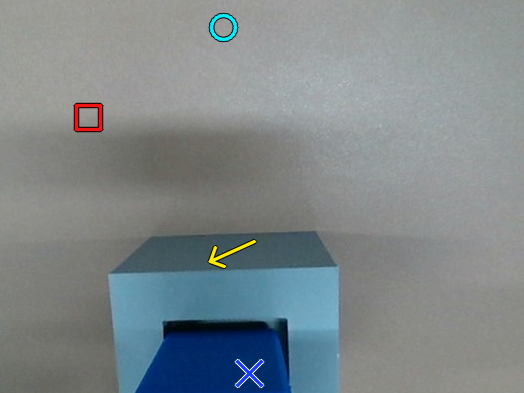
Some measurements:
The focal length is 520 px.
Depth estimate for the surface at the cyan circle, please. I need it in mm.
about 270 mm
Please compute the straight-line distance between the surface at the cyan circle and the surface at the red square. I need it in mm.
about 84 mm
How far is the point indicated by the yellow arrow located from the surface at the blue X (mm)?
about 66 mm
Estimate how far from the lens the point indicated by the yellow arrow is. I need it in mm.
about 217 mm
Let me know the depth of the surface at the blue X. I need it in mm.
about 160 mm
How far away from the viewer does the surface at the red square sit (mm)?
about 273 mm
